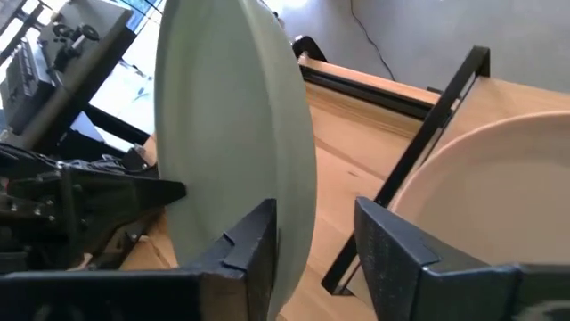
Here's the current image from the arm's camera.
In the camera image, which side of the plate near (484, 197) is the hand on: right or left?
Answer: left
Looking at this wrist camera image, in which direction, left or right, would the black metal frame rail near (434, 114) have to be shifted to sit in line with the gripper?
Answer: left
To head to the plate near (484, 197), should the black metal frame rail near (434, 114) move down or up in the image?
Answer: down
